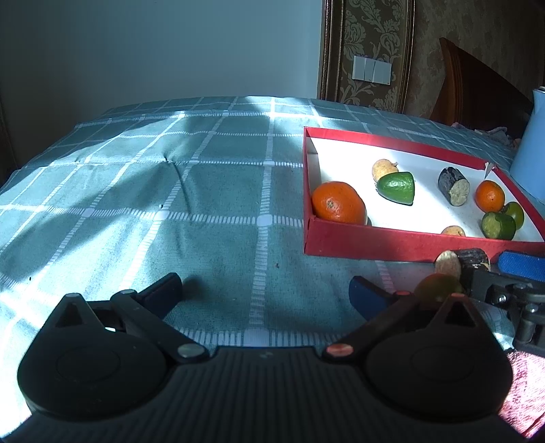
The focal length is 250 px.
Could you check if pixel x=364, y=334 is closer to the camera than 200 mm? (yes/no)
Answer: yes
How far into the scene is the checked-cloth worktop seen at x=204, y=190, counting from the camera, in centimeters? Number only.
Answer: 24.2
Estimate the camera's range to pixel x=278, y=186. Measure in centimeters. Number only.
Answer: 25.2
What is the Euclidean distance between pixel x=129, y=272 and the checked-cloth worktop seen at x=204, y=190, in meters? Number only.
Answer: 0.113
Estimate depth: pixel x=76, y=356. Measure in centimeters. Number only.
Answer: 4.5
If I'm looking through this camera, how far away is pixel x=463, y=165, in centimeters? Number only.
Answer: 29.1
